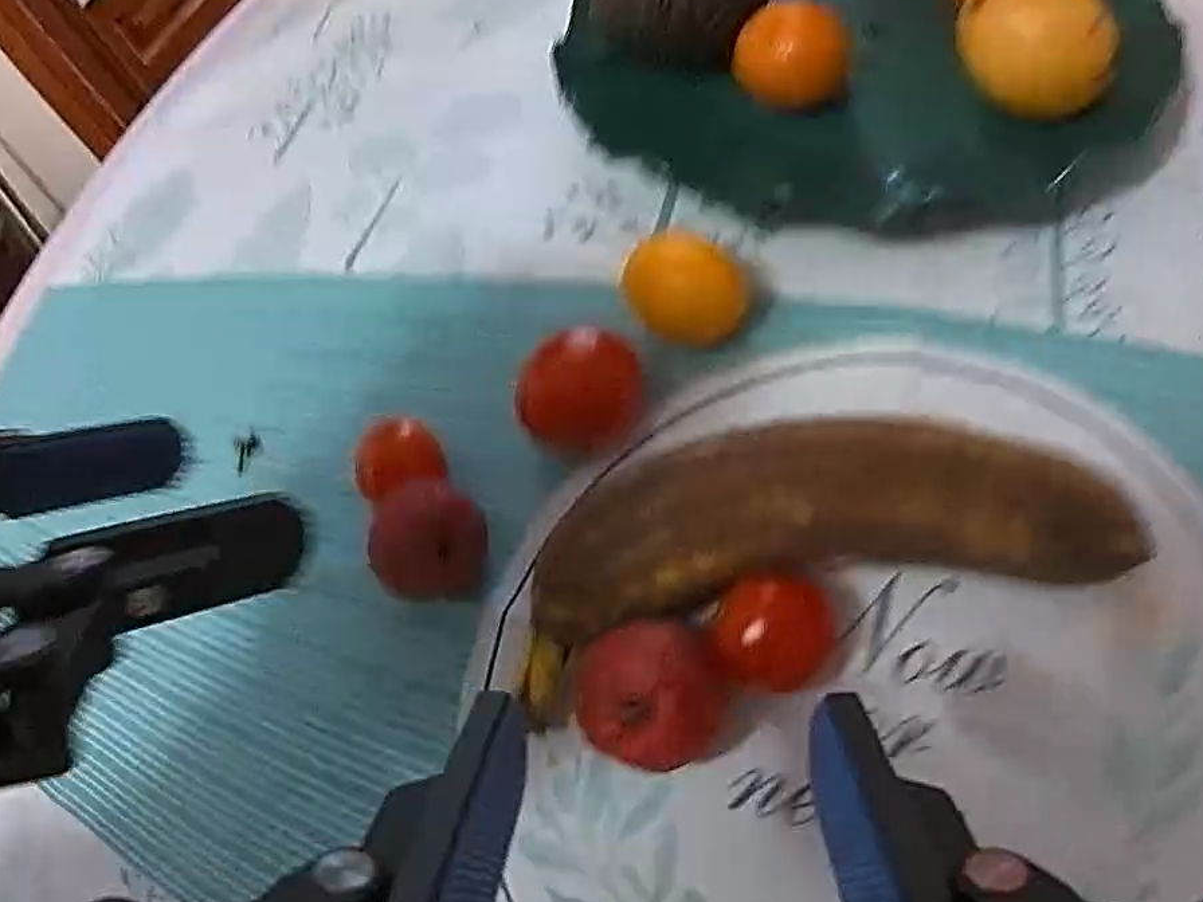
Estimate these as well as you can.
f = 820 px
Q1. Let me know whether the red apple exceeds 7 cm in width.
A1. No.

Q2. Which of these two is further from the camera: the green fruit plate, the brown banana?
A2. The green fruit plate.

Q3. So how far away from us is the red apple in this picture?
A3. 16.7 cm.

